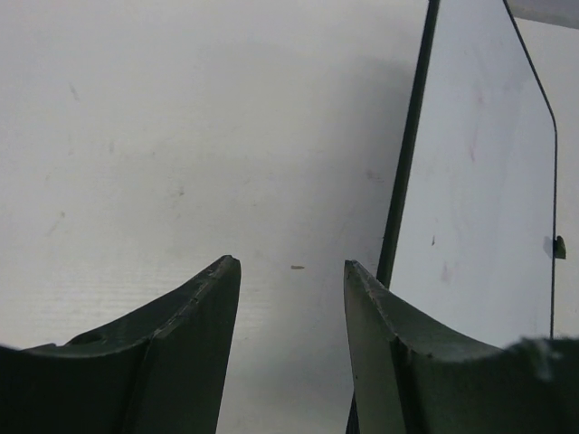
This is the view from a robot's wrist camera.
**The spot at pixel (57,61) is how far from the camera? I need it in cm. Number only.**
36.8

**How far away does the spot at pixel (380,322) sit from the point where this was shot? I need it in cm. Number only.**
8.4

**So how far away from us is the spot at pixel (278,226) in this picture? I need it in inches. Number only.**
14.5

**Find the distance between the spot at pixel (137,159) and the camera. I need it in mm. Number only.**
357

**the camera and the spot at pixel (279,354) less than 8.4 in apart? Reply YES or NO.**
NO

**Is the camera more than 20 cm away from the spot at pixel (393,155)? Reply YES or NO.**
YES

